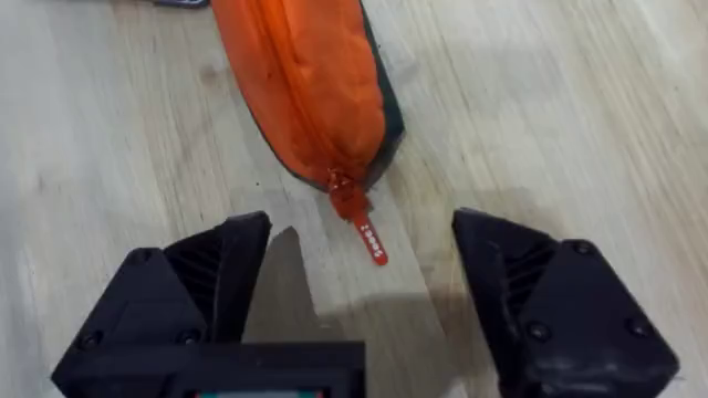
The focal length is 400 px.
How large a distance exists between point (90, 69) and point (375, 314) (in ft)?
0.818

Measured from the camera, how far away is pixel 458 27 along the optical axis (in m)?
0.256

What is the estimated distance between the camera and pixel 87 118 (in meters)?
0.267

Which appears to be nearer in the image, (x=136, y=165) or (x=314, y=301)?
(x=314, y=301)

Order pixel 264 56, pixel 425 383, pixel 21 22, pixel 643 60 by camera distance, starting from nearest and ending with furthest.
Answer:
pixel 264 56, pixel 425 383, pixel 643 60, pixel 21 22

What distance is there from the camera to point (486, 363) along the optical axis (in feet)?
0.722

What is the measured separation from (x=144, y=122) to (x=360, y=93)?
0.511ft

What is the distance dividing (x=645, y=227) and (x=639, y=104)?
7.3 centimetres

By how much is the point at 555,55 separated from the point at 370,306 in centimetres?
18.9

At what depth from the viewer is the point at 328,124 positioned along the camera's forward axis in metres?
0.180

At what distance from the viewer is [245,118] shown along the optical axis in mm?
258

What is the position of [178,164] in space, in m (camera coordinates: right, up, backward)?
(-0.114, 0.018, -0.256)

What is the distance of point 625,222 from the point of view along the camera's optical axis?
22.7 cm

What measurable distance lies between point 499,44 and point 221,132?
18.3 cm

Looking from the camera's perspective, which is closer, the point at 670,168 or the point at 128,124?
the point at 670,168

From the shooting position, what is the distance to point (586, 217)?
0.752 feet

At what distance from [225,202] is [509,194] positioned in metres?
0.170

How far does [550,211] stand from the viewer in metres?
0.231

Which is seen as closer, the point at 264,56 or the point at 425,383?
the point at 264,56

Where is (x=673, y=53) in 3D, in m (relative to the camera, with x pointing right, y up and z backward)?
(0.188, 0.084, -0.241)

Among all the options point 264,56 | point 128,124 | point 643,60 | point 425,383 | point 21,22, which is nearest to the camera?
point 264,56

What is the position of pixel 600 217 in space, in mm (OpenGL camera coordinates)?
(136, -14, -229)

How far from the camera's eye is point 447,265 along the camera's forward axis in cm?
23.1
